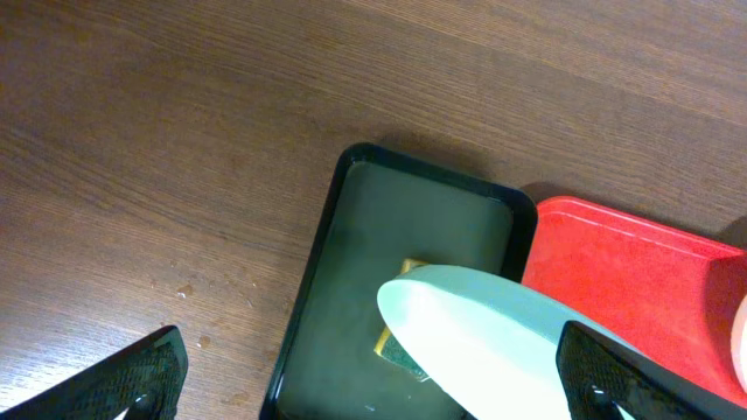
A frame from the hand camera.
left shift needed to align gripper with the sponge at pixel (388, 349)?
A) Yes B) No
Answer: B) No
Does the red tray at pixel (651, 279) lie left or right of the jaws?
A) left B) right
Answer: B) right
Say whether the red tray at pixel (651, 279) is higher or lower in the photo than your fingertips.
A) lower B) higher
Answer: B) higher
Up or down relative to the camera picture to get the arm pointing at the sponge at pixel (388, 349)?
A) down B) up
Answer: A) down
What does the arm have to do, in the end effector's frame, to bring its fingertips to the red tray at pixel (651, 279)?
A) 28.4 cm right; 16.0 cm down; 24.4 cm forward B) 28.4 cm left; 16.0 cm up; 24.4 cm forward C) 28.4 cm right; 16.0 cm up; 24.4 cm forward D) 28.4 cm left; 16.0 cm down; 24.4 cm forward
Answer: A) 28.4 cm right; 16.0 cm down; 24.4 cm forward
